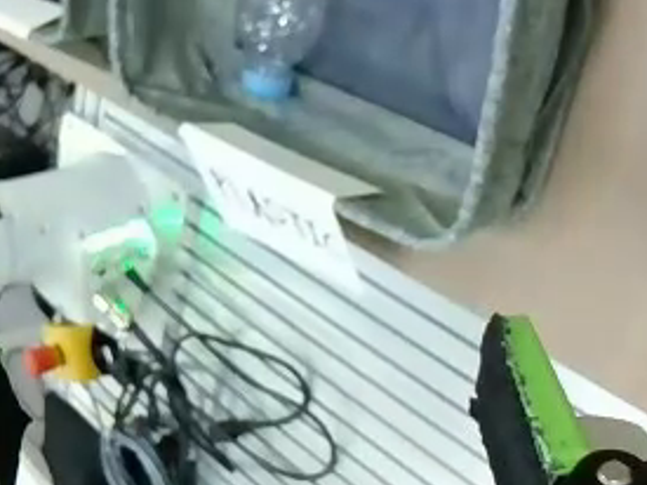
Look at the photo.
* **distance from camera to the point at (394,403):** 30 inches
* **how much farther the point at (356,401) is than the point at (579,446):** 27 inches
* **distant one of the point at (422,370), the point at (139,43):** the point at (422,370)
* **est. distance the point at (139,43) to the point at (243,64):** 3 inches
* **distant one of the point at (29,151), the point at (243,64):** the point at (29,151)
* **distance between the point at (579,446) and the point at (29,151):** 95 inches
